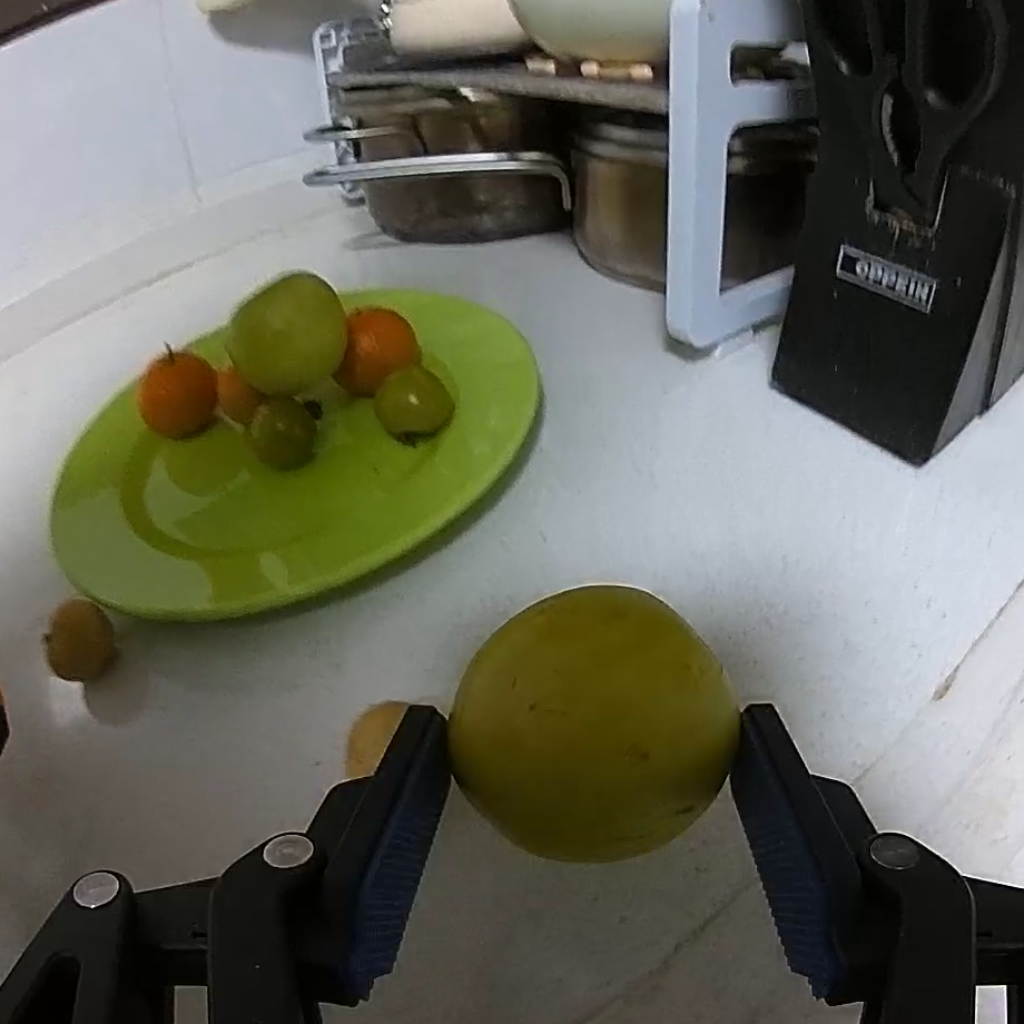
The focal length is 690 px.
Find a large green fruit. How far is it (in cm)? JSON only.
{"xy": [591, 725], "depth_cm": 10.0}
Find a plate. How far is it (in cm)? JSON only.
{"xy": [223, 548], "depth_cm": 22.5}
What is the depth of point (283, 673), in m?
0.193
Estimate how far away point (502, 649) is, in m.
0.111
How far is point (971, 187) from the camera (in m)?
0.185
